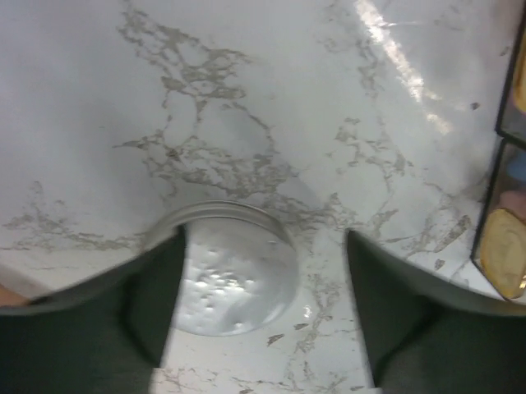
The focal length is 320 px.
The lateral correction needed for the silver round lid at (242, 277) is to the left.
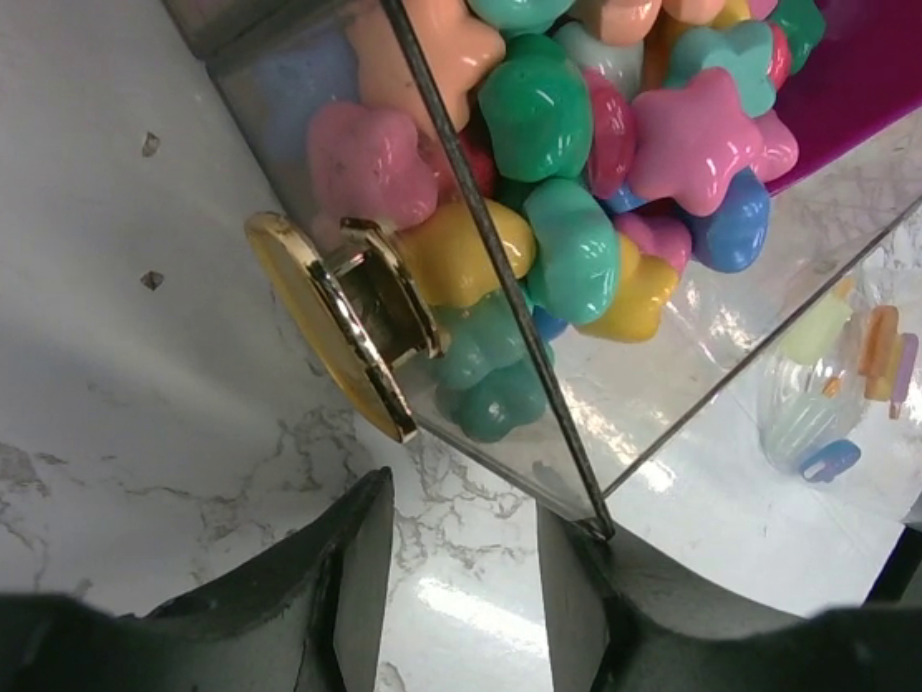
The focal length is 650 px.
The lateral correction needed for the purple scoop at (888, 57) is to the right.
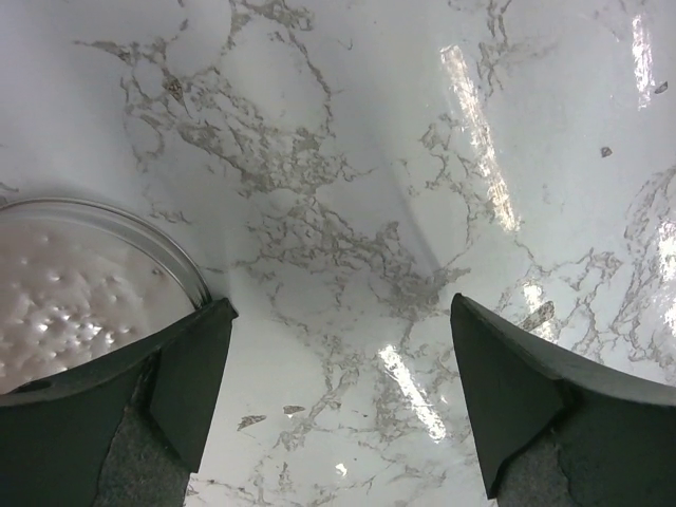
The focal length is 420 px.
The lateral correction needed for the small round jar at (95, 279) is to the left.
